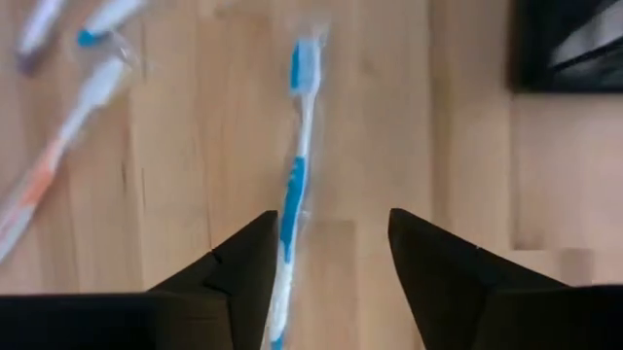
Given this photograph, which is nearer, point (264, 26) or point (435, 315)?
point (435, 315)

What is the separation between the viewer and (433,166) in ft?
0.605

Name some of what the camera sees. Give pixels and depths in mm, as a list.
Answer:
- wrapped blue toothbrush (293, 185): 189 mm

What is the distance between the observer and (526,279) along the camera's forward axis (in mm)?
60

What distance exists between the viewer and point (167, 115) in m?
0.195

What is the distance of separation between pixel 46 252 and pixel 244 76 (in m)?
0.181

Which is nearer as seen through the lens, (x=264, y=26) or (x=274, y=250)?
(x=274, y=250)

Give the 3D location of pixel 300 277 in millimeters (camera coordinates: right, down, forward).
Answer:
(-6, 67, 201)

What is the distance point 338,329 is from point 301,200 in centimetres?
8.9

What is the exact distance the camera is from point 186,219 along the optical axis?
20.3cm

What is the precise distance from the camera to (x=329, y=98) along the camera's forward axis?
18.5 cm

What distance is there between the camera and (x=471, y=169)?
0.595 ft

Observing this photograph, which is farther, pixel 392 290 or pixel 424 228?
pixel 392 290

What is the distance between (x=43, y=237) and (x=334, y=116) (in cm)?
21.0

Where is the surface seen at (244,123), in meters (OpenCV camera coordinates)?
(-0.039, -0.029, 0.192)

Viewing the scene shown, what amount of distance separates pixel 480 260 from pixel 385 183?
4.75 inches

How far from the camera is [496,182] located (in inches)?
7.11

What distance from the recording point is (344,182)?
0.626 feet
